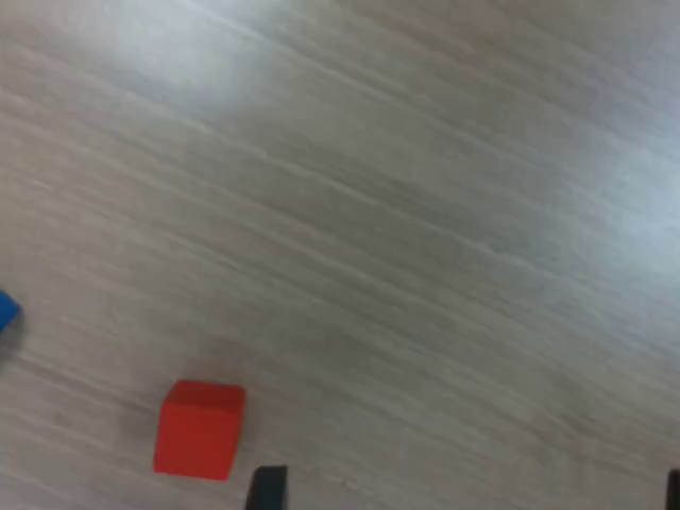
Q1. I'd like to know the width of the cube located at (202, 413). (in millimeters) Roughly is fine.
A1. 27 mm

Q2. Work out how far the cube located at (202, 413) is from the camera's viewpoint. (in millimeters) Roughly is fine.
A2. 218 mm

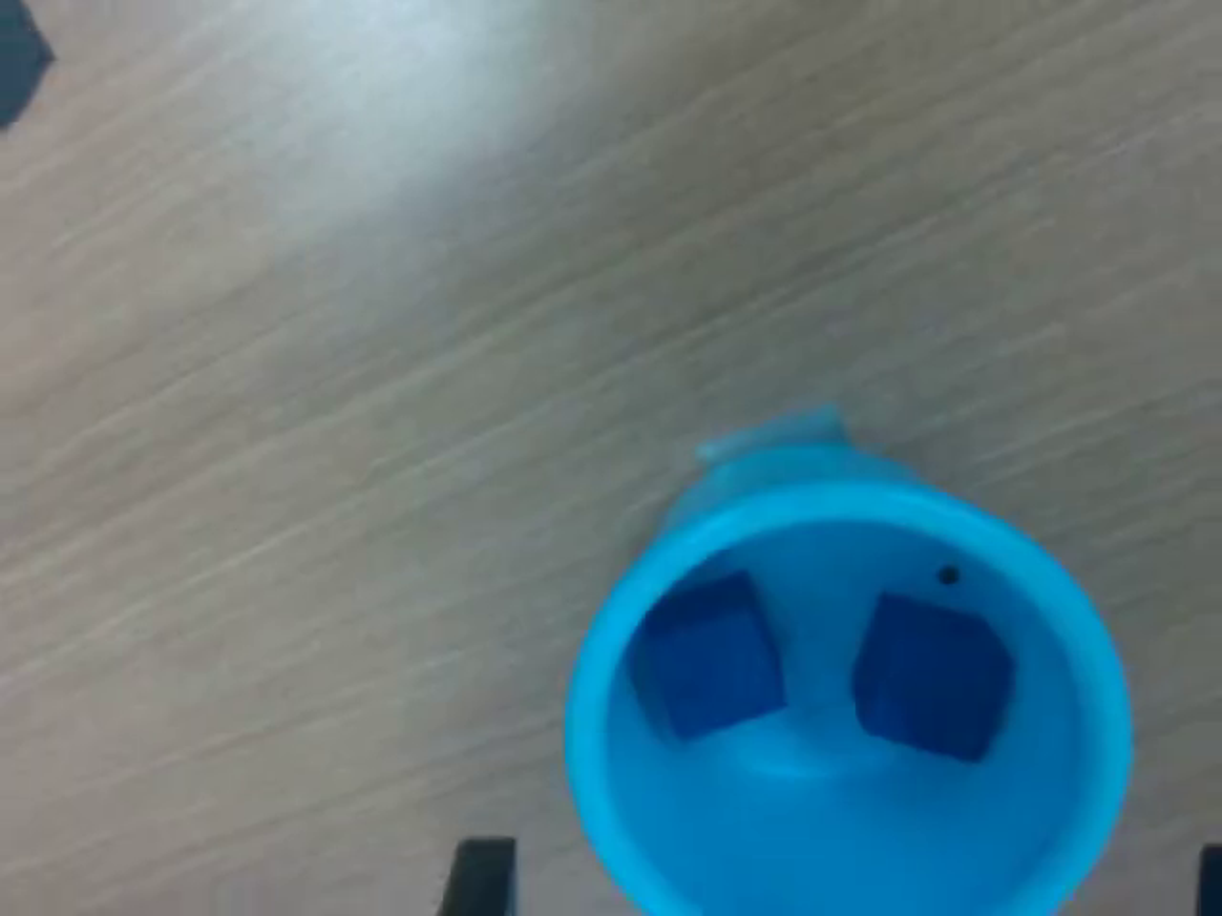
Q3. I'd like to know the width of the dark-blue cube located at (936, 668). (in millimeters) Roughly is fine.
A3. 34 mm

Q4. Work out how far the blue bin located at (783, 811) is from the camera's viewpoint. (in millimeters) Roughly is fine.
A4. 279 mm

